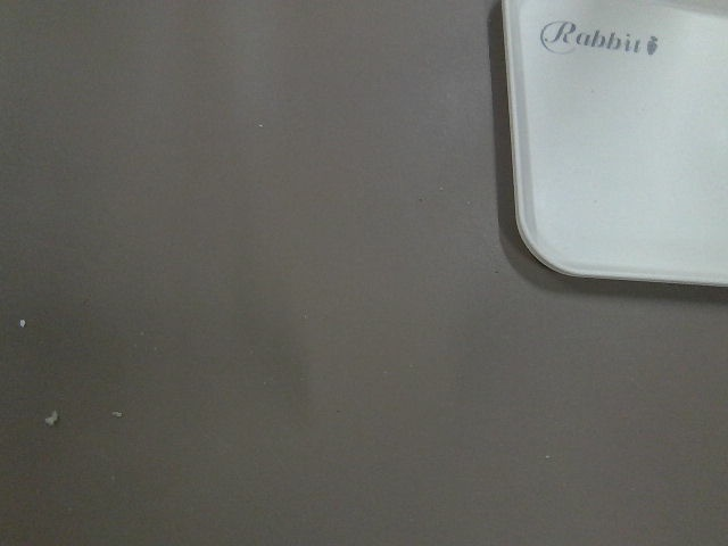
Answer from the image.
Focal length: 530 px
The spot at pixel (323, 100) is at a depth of 0.311 m.
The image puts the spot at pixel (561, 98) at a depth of 0.331 m.
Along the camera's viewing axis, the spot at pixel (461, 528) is 0.253 m out.
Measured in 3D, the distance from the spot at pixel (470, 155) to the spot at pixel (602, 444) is 0.175 m.
